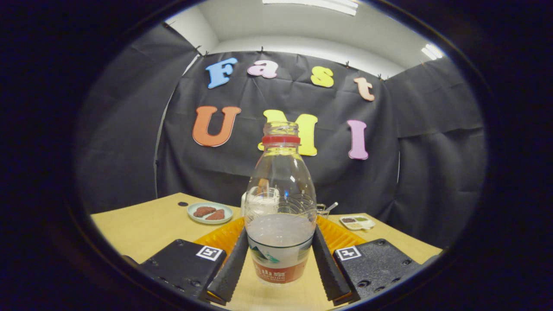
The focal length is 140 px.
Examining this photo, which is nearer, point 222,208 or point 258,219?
point 258,219

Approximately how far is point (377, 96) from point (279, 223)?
133.8cm

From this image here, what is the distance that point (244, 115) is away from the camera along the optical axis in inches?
31.51

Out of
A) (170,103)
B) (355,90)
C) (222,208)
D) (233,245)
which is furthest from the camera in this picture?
(355,90)

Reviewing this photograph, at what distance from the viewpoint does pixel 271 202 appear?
93 millimetres

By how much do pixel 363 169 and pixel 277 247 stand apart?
897 millimetres

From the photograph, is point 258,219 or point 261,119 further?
point 261,119

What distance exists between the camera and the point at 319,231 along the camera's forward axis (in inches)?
3.98

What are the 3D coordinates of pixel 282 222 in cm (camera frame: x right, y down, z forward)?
(0.1, 4.9, 9.0)

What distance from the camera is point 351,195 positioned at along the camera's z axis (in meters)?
0.787

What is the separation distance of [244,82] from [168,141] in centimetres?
69.8

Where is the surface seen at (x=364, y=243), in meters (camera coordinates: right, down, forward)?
(0.056, 0.064, 0.066)

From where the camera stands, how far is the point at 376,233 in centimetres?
38.7

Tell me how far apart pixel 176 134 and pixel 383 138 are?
1458 mm

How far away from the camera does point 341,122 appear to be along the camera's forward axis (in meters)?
0.832

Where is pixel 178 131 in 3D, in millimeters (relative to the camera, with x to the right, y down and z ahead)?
(-680, -223, 747)

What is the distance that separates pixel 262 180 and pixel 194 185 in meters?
0.822

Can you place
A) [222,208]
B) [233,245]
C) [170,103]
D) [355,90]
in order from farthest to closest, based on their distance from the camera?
[355,90], [170,103], [222,208], [233,245]

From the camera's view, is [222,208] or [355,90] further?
[355,90]

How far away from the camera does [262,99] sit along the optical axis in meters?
0.820

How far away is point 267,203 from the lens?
9.3 cm

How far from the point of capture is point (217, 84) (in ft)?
2.666

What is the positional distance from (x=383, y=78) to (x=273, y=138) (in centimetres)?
171.7
